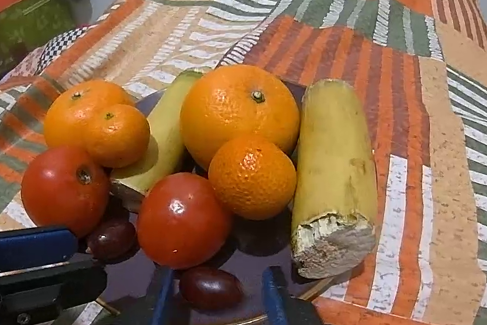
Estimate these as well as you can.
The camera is 5.2 inches above the bed.
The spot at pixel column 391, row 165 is 0.0 inches above the bed.
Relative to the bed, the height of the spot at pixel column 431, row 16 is 0.9 inches.
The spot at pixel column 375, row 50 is 0.0 inches above the bed.
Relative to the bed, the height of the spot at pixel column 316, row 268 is 0.8 inches.
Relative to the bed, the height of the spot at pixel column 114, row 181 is 0.9 inches.
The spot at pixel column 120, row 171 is 1.0 inches above the bed.
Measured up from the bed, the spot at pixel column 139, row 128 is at 1.7 inches.
